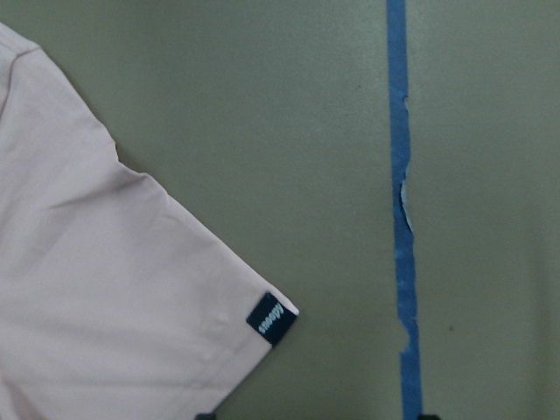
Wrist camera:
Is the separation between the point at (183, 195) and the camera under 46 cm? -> Yep
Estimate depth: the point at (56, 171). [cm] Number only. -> 22.9
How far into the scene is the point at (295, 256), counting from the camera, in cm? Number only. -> 21.4
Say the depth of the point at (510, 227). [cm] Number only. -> 20.5
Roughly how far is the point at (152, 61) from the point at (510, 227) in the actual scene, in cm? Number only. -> 21.2
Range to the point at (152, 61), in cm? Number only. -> 22.9
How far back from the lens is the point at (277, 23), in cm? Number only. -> 22.3
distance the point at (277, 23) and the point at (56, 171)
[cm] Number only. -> 15.0
